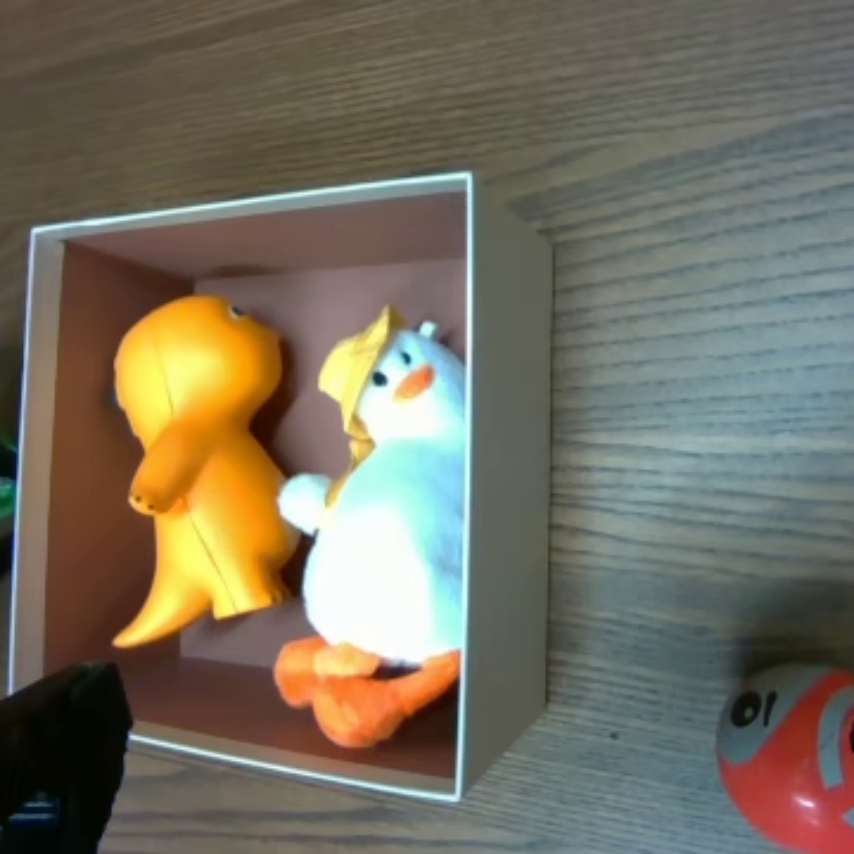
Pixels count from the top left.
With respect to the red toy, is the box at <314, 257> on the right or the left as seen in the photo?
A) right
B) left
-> B
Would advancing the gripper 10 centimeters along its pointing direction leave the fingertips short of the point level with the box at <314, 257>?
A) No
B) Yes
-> B
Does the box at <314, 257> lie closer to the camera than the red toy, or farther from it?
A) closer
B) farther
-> B
